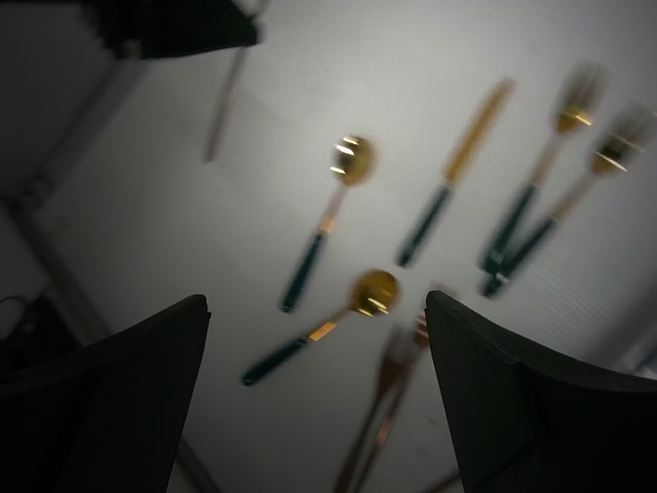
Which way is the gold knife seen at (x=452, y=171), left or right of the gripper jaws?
Right.
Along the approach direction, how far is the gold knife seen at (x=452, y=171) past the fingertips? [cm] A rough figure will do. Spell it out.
Twenty-one centimetres.
